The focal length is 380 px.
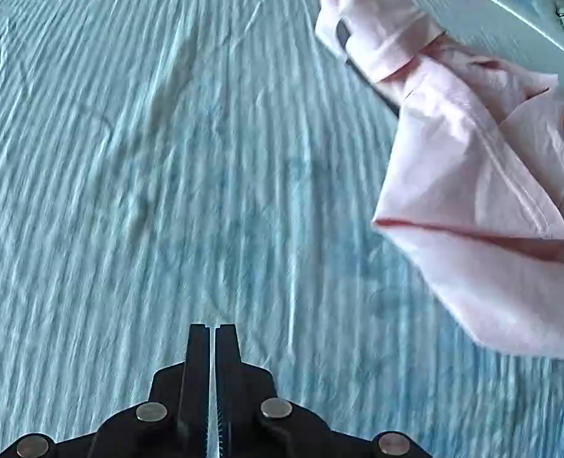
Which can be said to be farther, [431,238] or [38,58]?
[38,58]

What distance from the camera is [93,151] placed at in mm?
190

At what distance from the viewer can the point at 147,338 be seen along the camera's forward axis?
15.6 cm

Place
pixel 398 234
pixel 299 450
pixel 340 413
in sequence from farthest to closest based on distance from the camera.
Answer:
pixel 398 234
pixel 340 413
pixel 299 450

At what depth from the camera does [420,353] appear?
173 mm

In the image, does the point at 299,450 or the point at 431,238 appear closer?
the point at 299,450

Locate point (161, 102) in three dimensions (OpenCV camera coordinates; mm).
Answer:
(-68, -75, 208)

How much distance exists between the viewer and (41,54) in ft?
0.71

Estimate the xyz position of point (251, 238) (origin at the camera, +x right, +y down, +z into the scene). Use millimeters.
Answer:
(-15, 5, 183)

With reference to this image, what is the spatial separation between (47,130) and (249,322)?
0.534 feet

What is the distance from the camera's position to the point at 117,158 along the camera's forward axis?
0.622ft

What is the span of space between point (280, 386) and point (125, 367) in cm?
6.9

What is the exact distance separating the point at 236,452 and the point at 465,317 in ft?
0.45

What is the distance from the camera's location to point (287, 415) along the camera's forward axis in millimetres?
76

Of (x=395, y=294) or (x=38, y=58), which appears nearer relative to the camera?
(x=395, y=294)

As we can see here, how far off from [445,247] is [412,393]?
70mm

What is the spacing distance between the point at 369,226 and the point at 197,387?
135 millimetres

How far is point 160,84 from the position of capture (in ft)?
0.70

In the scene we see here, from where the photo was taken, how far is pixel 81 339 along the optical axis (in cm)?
15.1

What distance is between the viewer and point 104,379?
0.478 ft

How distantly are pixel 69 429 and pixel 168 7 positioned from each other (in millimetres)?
289

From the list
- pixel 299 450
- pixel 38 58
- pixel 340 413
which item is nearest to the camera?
pixel 299 450

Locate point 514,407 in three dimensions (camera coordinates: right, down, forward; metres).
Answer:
(0.136, 0.096, 0.170)
